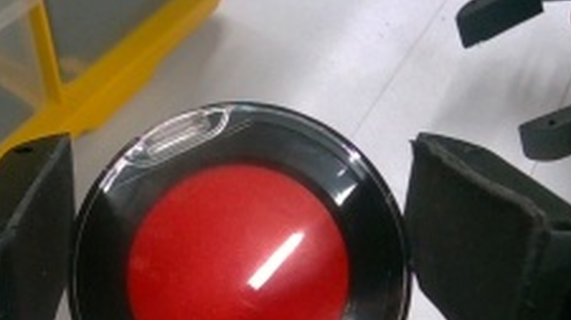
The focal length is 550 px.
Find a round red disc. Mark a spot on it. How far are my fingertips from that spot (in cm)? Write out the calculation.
Where the fingertips would meet: at (230, 197), depth ≈ 10.8 cm
Round red disc: at (237, 265), depth ≈ 8.8 cm
Forward = object depth − fingertip depth = 8.8 − 10.8 = -2.0 cm
Right of the fingertips ≈ 0.0 cm
Down from the fingertips ≈ 1.2 cm
Straight-line distance = √(forward² + right² + down²) = √((-2.0)² + 0.0² + 1.2²) = 2.3 cm
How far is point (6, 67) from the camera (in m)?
0.23
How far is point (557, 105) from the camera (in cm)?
33.2
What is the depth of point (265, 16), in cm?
35.9
